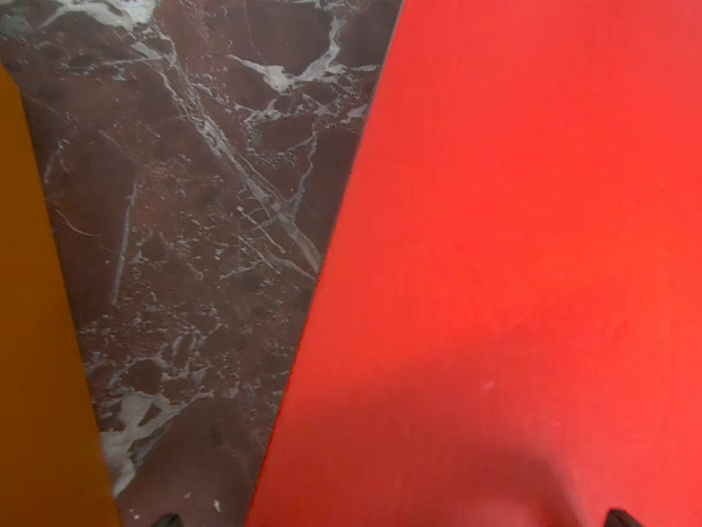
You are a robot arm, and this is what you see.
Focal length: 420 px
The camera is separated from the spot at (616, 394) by 0.111m.
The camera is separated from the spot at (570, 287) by 0.121m.
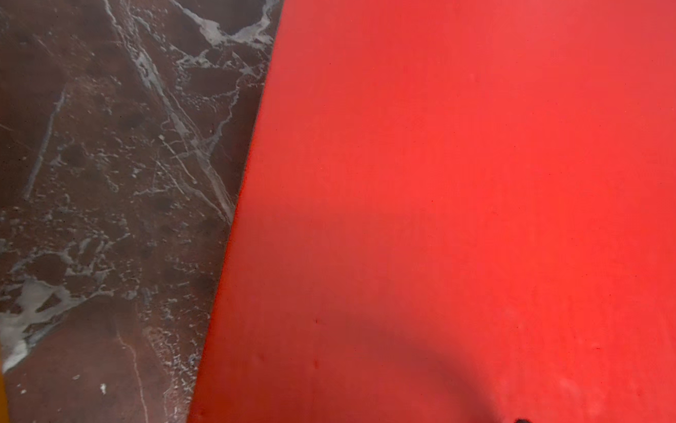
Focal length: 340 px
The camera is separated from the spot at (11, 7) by 0.219m.
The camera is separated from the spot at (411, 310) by 0.107m.
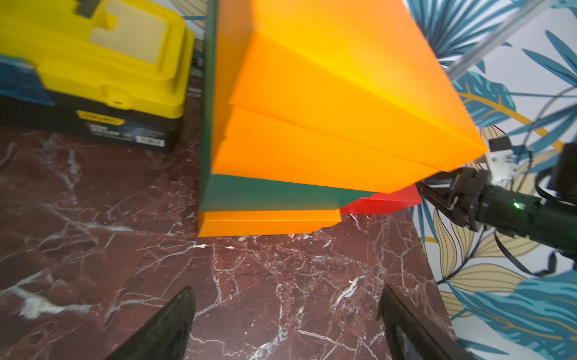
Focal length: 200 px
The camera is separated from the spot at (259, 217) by 0.315m.
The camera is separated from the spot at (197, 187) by 0.408m.
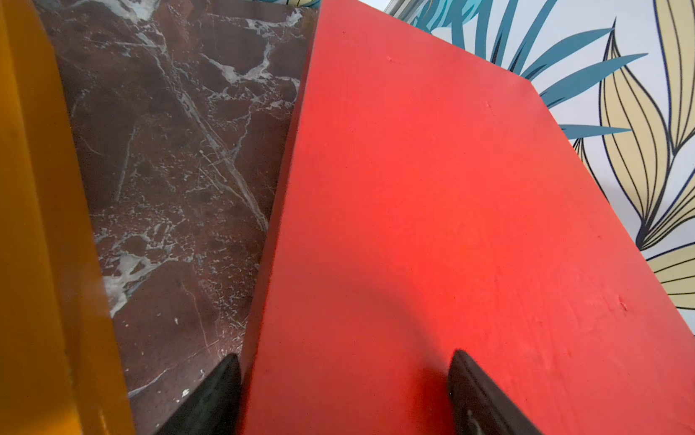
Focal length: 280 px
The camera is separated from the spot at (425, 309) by 0.113m.
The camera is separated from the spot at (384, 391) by 0.092m.
